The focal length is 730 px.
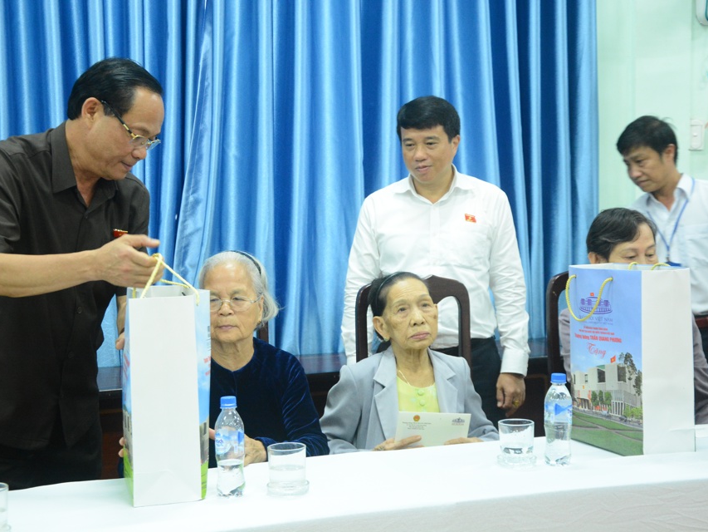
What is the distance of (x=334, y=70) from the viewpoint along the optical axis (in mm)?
3183

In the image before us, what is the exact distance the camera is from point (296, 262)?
3.14 m

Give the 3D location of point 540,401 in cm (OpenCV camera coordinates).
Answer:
(80, 58, 314)

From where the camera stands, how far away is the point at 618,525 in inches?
50.6

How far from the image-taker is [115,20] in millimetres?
2900

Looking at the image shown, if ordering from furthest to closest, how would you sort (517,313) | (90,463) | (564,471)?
1. (517,313)
2. (90,463)
3. (564,471)

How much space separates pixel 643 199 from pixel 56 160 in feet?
7.32

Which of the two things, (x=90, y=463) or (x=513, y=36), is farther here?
(x=513, y=36)

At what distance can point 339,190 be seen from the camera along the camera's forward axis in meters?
3.23

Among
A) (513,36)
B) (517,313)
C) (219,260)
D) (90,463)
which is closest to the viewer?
(90,463)

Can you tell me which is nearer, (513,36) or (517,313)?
(517,313)

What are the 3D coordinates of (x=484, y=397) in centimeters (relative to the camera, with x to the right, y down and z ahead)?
(48, 49, 269)

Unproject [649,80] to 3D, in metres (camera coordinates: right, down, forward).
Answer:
(1.46, -0.92, 3.61)

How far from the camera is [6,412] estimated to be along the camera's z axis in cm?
155

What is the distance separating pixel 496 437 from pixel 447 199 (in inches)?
41.2

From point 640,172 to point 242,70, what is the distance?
1657 millimetres

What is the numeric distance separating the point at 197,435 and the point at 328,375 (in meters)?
1.65

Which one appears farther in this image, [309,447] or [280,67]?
[280,67]

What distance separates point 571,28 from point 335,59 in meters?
1.20

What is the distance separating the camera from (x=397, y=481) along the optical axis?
1333mm

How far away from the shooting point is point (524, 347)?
8.78 ft

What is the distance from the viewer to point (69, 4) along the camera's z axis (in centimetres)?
286

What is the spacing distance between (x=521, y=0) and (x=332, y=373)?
1986 mm
